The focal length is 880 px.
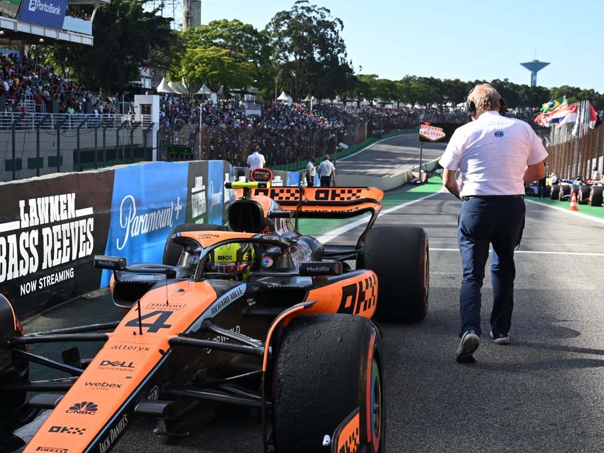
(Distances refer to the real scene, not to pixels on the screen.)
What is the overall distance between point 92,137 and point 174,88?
43.2m

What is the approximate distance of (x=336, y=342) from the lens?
3.72 meters

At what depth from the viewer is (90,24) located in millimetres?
39310

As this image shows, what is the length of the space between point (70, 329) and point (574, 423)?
8.77ft

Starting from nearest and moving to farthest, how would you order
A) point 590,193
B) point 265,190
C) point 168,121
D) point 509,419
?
point 509,419 < point 265,190 < point 590,193 < point 168,121

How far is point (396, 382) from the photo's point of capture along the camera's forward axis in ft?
17.8

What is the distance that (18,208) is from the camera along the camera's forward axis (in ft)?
23.0

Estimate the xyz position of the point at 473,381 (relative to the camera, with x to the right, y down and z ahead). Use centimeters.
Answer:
(104, 95, 552)

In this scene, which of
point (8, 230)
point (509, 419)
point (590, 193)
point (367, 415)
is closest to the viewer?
point (367, 415)

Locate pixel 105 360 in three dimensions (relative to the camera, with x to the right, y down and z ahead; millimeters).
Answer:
(-860, 590, 3799)

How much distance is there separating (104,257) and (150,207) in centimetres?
528

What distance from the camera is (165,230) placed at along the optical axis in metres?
10.7

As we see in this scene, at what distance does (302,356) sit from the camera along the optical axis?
3.67 m

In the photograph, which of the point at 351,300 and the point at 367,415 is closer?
the point at 367,415

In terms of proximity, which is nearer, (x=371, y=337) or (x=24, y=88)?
(x=371, y=337)

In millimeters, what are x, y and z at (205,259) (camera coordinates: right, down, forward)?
(-567, 194, 5181)

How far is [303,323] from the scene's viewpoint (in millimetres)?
3944

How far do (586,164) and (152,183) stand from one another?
33.2m

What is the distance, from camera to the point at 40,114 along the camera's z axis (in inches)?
840

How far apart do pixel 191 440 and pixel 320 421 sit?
1144 mm

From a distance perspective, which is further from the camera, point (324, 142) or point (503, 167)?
point (324, 142)

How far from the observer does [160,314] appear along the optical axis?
14.0 feet

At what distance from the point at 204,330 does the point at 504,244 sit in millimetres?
2482
